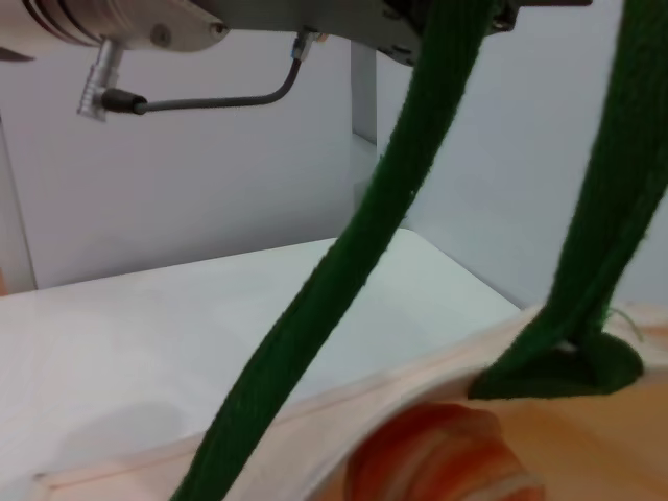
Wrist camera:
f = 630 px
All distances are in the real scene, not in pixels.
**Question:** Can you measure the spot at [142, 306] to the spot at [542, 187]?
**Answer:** I get 39.5 centimeters.

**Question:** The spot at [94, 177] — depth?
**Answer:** Estimated at 66.9 centimeters.

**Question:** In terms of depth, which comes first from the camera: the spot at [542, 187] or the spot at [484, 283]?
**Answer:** Going with the spot at [542, 187].

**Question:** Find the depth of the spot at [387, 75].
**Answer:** Around 76.6 centimeters.

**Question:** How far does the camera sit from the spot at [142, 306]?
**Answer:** The camera is 62.9 centimeters from the spot at [142, 306].

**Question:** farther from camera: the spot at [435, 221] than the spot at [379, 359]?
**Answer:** Yep

